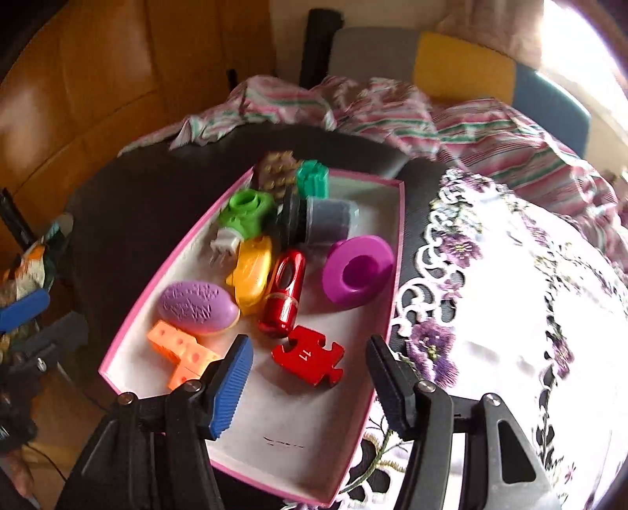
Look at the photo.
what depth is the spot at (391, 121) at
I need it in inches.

19.5 in

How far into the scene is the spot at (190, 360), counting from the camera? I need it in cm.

14.4 cm

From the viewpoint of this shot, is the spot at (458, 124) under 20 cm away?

no

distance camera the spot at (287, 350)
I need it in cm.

15.7 cm

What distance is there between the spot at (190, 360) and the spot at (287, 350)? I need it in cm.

6.8 cm

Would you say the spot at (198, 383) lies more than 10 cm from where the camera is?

no

